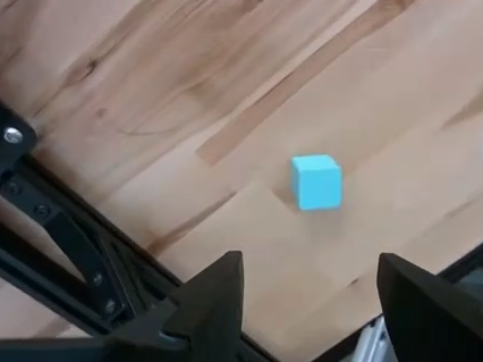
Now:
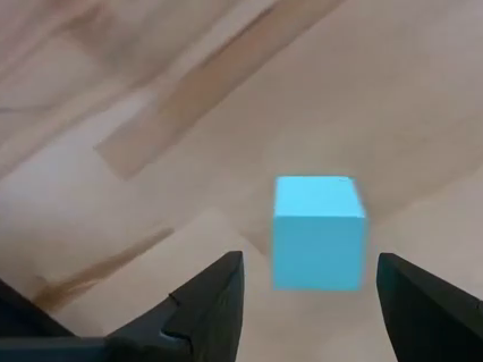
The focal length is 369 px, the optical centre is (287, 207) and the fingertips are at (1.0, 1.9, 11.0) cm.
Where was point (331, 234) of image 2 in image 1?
[327, 177]
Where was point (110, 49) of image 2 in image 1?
[210, 98]
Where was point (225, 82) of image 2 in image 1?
[267, 110]
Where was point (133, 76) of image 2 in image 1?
[220, 111]
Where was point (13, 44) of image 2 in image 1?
[159, 100]
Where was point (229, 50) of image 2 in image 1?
[270, 94]
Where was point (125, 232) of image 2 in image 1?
[207, 196]
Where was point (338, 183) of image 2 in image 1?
[324, 156]
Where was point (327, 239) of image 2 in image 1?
[325, 180]
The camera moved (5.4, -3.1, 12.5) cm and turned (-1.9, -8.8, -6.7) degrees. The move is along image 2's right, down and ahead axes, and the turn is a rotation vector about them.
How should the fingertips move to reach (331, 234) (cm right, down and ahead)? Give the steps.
Same point in image 1: (327, 177)
Lens distortion: small
With the camera's turn undone = (327, 177) rotated by (1.9, 8.8, 6.7) degrees = (390, 172)
Shift in y = 172 - 234 = -62 px
Pixels from centre = 172 - 207 = -35 px
Depth = (focal length · move down - pixels from centre · move ahead) / shift = (369 · (-3.1) - (-35) · 12.5) / (-62) = (-1143.9 - (-437.5)) / (-62) = -706.4 / (-62) = 11.4 cm
Right of the camera = (x - centre x) · depth / focal length = (331 - 287) · 11.4 / 369 = 1.4 cm
Down from the camera = (y - centre y) · depth / focal length = (234 - 207) · 11.4 / 369 = 0.8 cm
From the fingertips = (right, down, depth) - fingertips = (1.4, 0.8, 11.4) - (1.0, 1.9, 11.0) = (0.4, -1.1, 0.4) cm
Would closing now pinch that exact spot? maybe
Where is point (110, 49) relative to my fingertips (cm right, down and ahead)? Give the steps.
Same point in image 1: (210, 98)
Lens distortion: small
With the camera's turn undone = (210, 98) rotated by (1.9, 8.8, 6.7) degrees = (281, 82)
Shift in x = 281 - 110 = 171 px
Pixels from centre = 281 - 287 = -6 px
Depth = (focal length · move right - pixels from centre · move ahead) / shift = (369 · 5.4 - (-6) · 12.5) / 171 = (1992.6 - (-75)) / 171 = 2067.6 / 171 = 12.1 cm
Right of the camera = (x - centre x) · depth / focal length = (110 - 287) · 12.1 / 369 = -5.8 cm
Down from the camera = (y - centre y) · depth / focal length = (49 - 207) · 12.1 / 369 = -5.2 cm
From the fingertips = (right, down, depth) - fingertips = (-5.8, -5.2, 12.1) - (1.0, 1.9, 11.0) = (-6.8, -7.1, 1.1) cm
Would closing now pinch that exact spot? no
